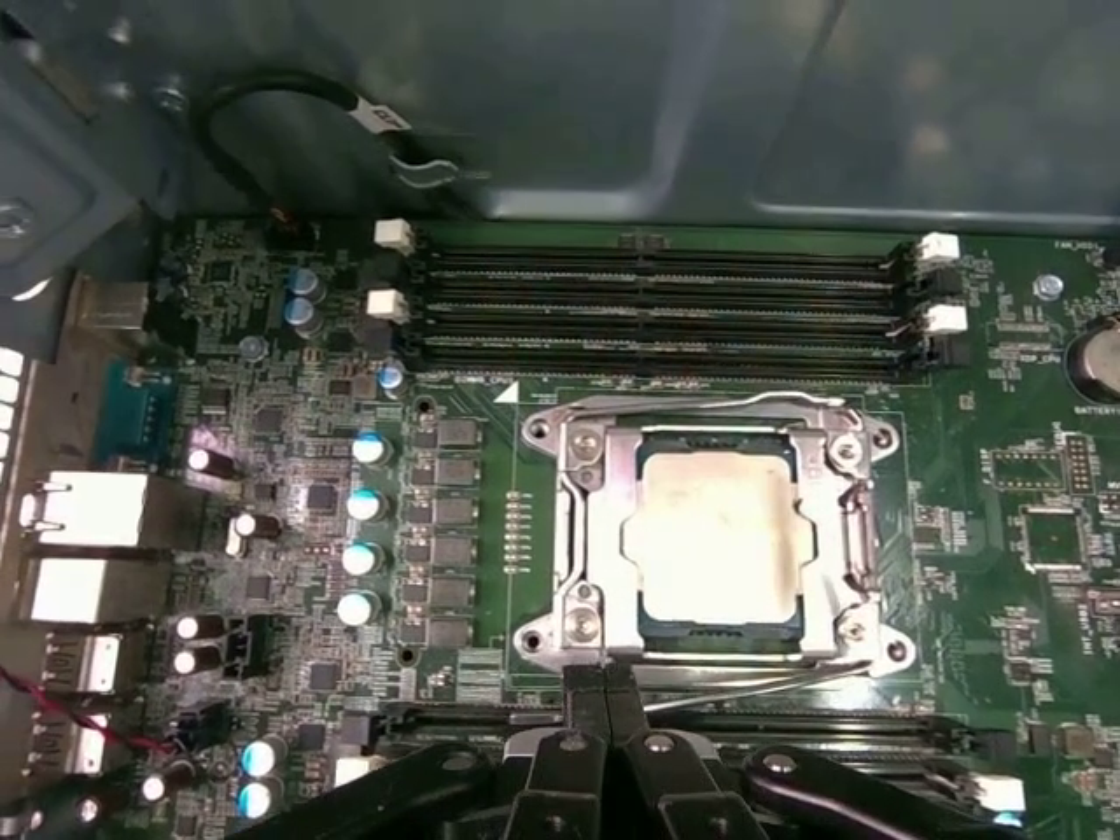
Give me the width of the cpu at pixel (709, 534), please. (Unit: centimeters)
4.9 cm.
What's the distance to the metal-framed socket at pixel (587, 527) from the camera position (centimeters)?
18.0 cm.
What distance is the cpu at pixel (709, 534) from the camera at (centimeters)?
17.7 cm.
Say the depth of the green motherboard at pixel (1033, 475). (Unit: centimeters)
18.9 cm.
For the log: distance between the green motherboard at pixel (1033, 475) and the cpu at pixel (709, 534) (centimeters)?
9.4 cm.
